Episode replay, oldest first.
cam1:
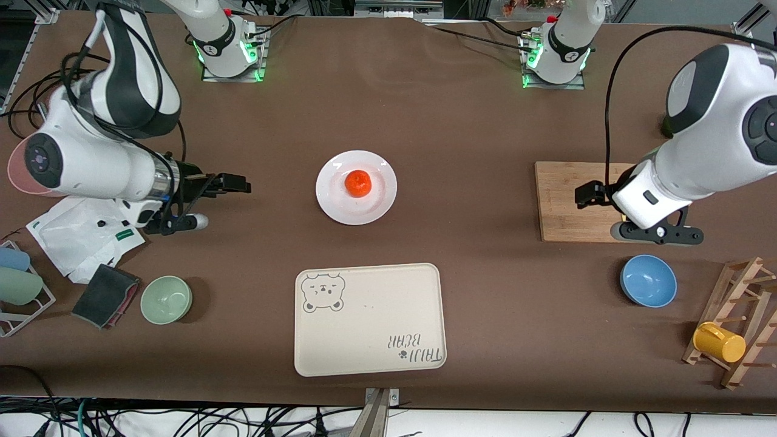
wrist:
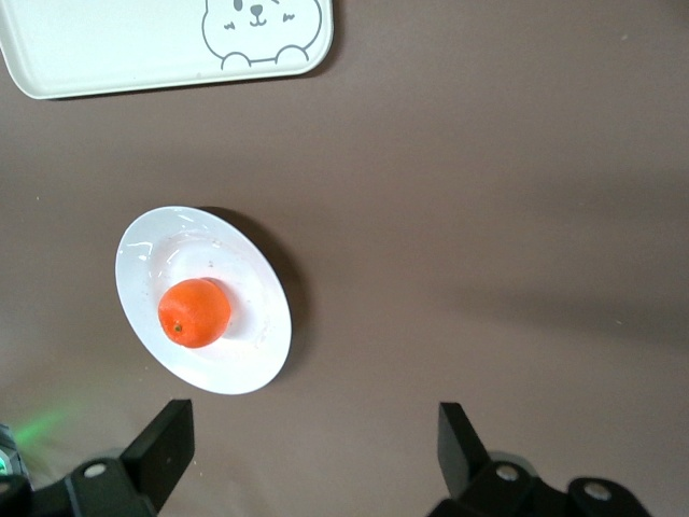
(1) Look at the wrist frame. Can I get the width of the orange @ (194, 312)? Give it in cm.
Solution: 7.3
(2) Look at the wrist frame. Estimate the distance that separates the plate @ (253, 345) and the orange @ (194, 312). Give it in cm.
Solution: 8.0
